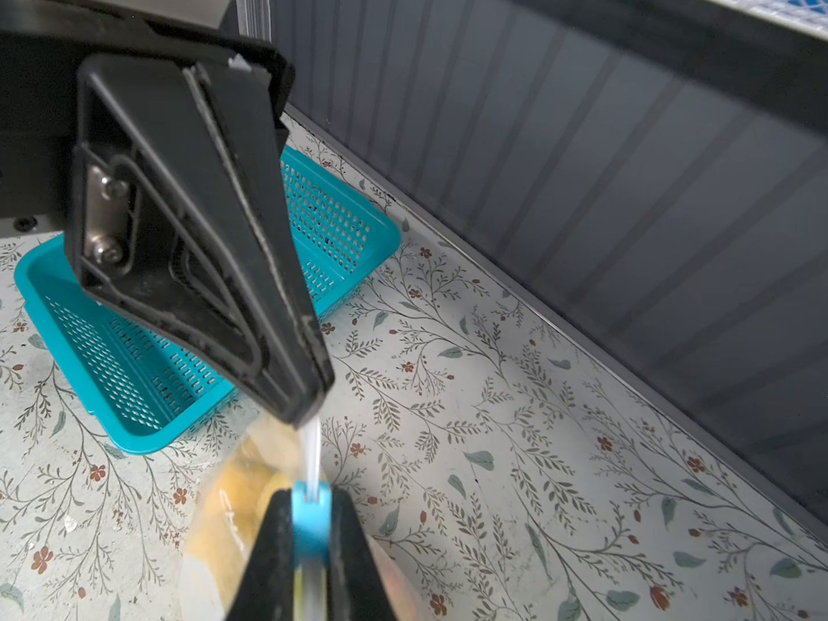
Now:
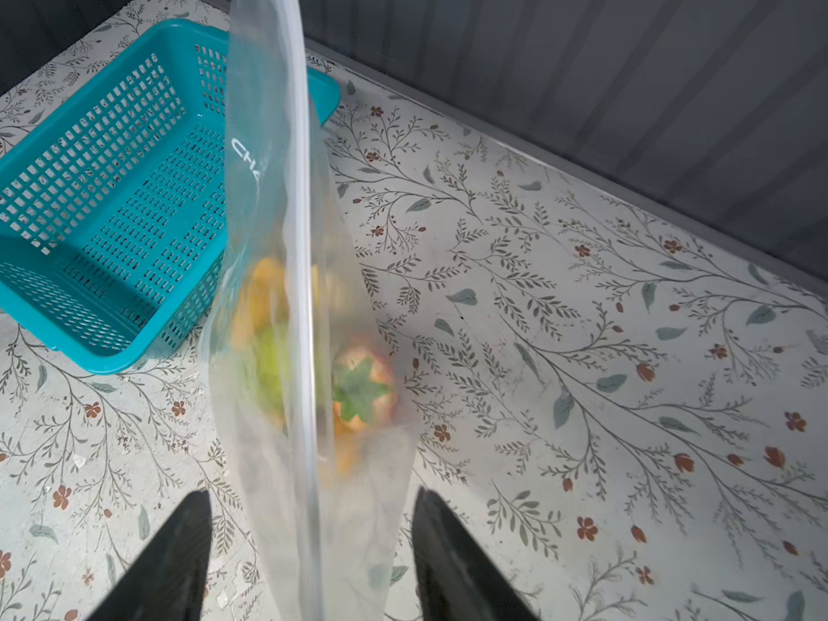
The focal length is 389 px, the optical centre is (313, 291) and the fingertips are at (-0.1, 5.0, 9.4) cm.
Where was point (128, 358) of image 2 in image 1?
[155, 444]
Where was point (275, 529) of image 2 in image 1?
out of view
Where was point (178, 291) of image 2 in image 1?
[217, 388]
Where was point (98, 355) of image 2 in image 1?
[129, 431]
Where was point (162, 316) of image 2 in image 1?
[196, 411]
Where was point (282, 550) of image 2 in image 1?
out of view
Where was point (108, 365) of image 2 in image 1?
[135, 445]
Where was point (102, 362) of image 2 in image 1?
[130, 440]
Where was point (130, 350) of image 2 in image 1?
[158, 436]
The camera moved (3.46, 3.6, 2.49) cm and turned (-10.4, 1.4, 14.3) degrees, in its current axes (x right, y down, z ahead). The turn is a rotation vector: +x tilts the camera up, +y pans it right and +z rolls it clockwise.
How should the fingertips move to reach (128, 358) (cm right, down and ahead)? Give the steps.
In image 1: (155, 444)
Lens distortion: small
Corrected for the turn = (155, 444) rotated by (10.4, -1.4, -14.3) degrees = (186, 402)
Parallax in x = 186 - 128 = 58 px
Pixels from centre = 186 - 313 = -127 px
Depth = (focal length * move right - pixels from centre * move ahead) / parallax = (389 * 3.46 - (-127) * 2.49) / 58 = (1345.94 - (-316.23)) / 58 = 1662.17 / 58 = 28.7 cm
Right of the camera ~ -13.7 cm
Down from the camera ~ 4.7 cm
From the fingertips = (right, down, depth) - fingertips = (-13.7, 4.7, 28.7) - (-0.1, 5.0, 9.4) = (-13.6, -0.3, 19.3) cm
Between the fingers? no
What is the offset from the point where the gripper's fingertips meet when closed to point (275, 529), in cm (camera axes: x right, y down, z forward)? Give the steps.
In image 1: out of view, so can't triangulate
Depth ~ 32.5 cm
Right of the camera ~ -3.2 cm
Down from the camera ~ 18.7 cm
From the fingertips = (right, down, depth) - fingertips = (-3.2, 18.7, 32.5) - (-0.1, 5.0, 9.4) = (-3.1, 13.7, 23.1) cm
Between the fingers? no
